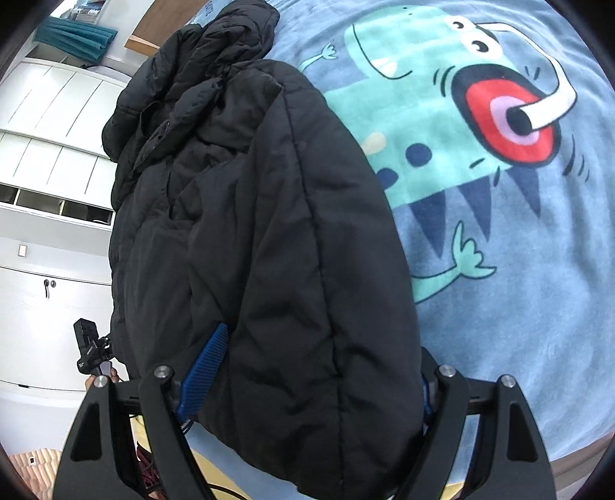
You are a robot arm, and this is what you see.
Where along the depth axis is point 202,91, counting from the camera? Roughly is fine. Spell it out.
one hundred sixty millimetres

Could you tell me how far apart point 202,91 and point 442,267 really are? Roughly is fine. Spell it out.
two hundred twenty-nine millimetres

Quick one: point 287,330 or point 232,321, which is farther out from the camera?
point 232,321

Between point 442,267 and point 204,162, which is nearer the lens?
point 442,267

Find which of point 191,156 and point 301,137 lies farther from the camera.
point 191,156

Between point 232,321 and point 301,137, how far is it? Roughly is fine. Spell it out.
ninety-five millimetres

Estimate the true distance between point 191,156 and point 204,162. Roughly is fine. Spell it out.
twenty-three millimetres

